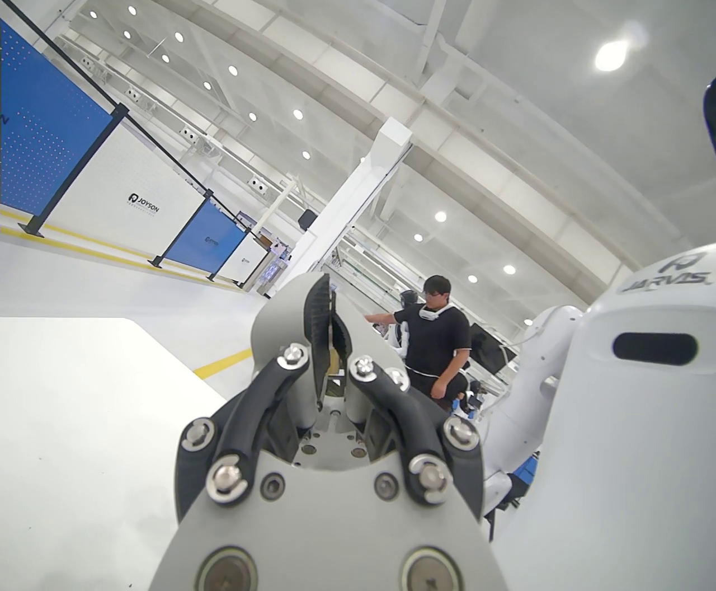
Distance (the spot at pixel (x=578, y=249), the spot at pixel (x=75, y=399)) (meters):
7.92
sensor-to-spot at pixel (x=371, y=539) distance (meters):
0.06
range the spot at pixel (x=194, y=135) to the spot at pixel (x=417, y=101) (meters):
5.75
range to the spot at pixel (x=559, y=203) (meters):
5.66
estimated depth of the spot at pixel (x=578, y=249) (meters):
5.68
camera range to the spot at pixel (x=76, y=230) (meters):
2.31
